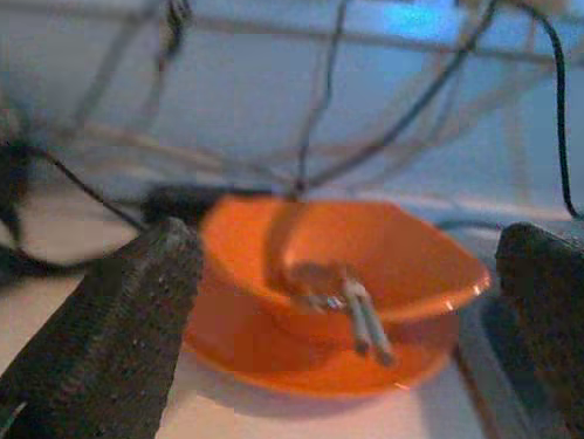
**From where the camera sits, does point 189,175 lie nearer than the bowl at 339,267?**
No

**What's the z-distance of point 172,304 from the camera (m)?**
Around 0.087 meters

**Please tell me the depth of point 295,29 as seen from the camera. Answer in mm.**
Around 451 millimeters

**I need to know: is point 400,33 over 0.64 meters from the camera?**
No

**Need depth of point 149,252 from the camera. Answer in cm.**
Around 8.2 centimeters

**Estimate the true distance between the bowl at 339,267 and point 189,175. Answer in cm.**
Around 21.5 centimeters

